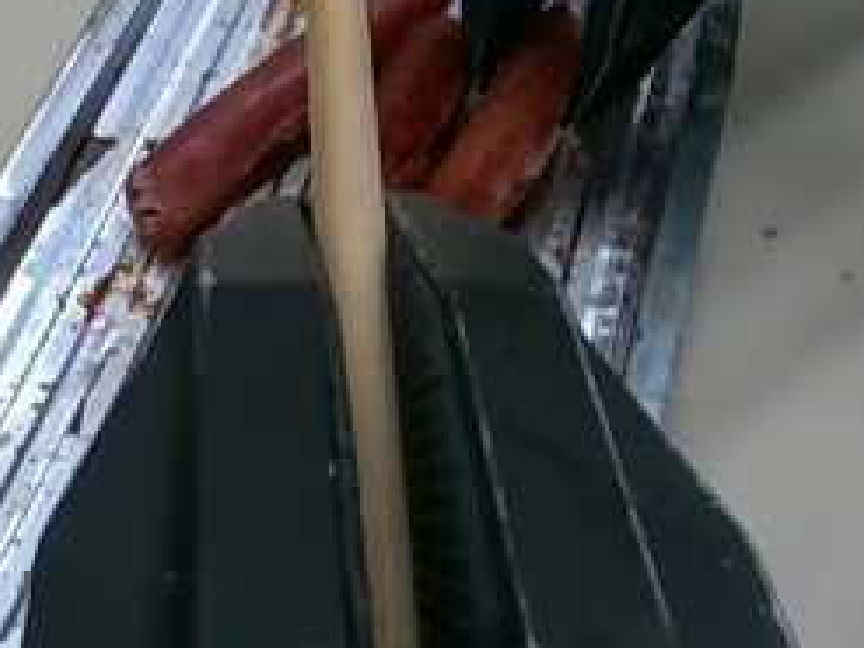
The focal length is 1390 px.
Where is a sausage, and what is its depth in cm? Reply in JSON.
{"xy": [505, 141], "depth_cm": 26.3}
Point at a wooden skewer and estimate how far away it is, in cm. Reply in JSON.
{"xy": [341, 82], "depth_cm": 9.5}
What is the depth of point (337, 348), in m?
0.07
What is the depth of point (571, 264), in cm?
26.0
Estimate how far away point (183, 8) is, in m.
0.32
